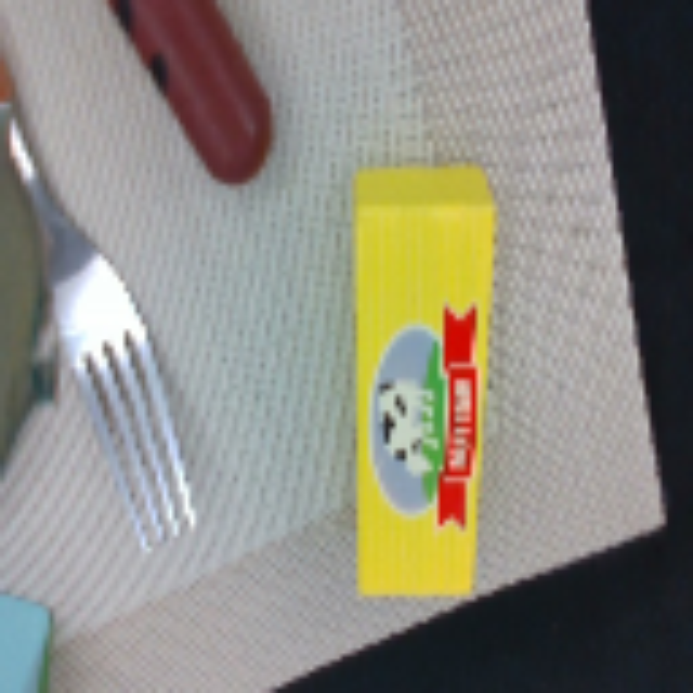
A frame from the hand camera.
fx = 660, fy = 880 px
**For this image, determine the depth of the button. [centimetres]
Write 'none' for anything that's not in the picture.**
none

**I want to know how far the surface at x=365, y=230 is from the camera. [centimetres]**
approx. 17.1 centimeters

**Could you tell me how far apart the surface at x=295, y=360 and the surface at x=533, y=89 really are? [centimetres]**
approx. 9.0 centimeters

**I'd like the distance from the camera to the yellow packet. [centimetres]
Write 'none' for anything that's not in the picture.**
approx. 18.3 centimeters

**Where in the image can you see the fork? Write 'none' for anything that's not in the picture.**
x=110, y=354

